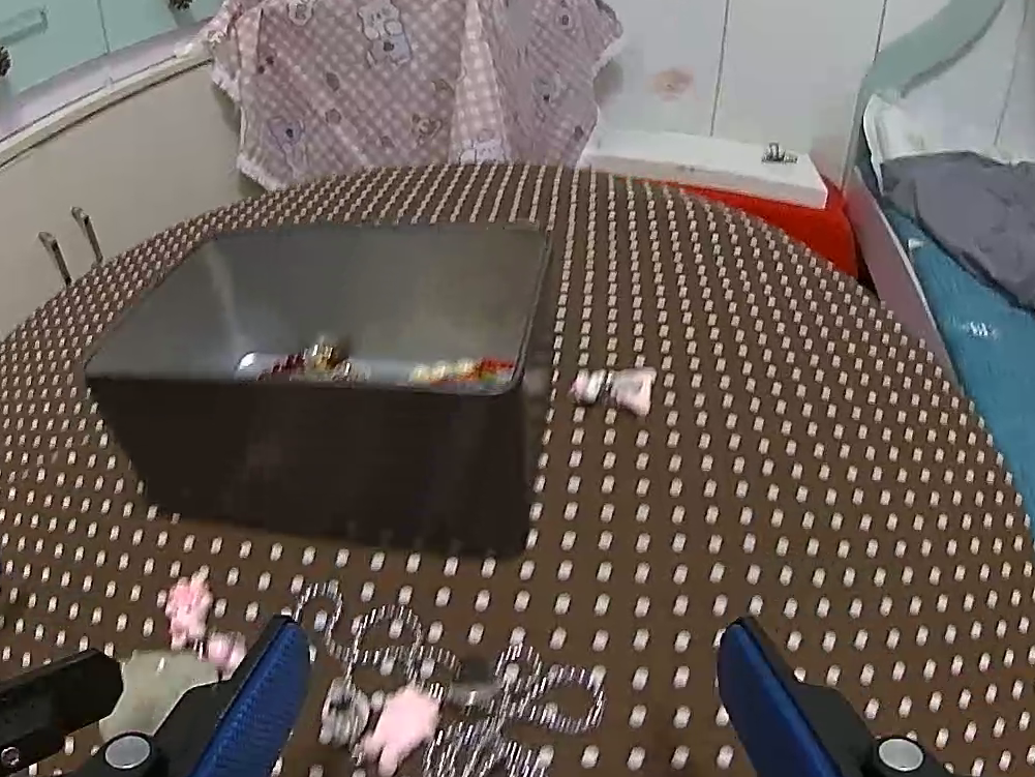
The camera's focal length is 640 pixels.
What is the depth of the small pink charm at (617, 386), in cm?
25.3
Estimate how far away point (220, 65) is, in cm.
86.0
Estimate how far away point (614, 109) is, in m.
1.469
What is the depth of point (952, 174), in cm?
100.5
